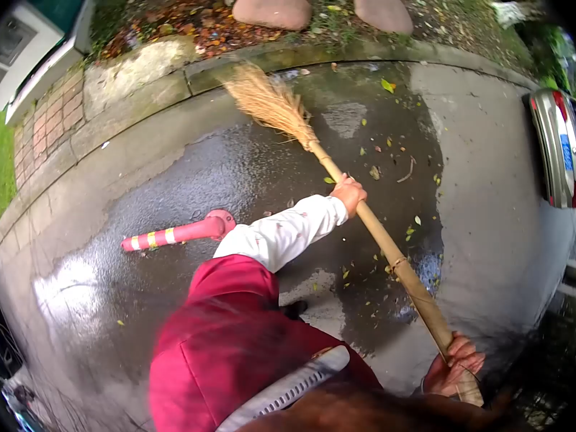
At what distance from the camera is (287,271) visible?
4.474 ft

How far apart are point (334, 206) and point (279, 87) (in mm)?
965

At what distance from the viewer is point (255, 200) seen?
48.42 inches

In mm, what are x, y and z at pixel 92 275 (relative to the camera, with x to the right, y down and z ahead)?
(-1514, 455, 1173)

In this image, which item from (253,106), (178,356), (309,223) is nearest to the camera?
(178,356)

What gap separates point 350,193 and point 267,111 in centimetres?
77.2

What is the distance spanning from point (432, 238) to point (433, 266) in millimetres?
233

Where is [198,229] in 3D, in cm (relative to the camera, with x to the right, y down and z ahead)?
(-48.2, 6.9, 112.5)

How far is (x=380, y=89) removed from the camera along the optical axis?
1.281m

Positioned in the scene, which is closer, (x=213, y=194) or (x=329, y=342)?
(x=329, y=342)

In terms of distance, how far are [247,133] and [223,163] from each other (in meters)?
0.228

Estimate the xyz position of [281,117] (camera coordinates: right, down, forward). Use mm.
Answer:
(-28, -463, 978)

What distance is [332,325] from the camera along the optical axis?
1.355 m

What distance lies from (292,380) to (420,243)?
161.2cm

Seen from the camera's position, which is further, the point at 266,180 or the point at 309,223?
the point at 266,180

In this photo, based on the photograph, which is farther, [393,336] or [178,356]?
[393,336]

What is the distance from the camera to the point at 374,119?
1.309 metres

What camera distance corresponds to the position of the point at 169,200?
1185 millimetres

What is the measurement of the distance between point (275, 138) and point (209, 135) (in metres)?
0.383

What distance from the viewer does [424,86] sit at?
133.7 cm

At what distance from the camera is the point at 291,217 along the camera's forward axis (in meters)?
0.410

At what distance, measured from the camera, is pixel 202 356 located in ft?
0.452

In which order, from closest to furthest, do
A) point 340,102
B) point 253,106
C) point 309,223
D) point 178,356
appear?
1. point 178,356
2. point 309,223
3. point 253,106
4. point 340,102
